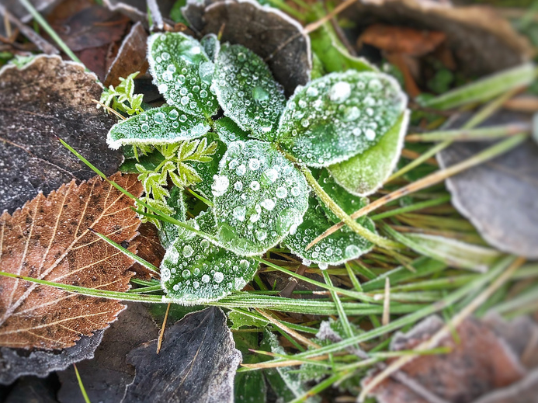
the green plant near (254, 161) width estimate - 2 inches
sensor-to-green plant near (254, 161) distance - 5 inches
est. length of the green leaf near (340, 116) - 1 inch
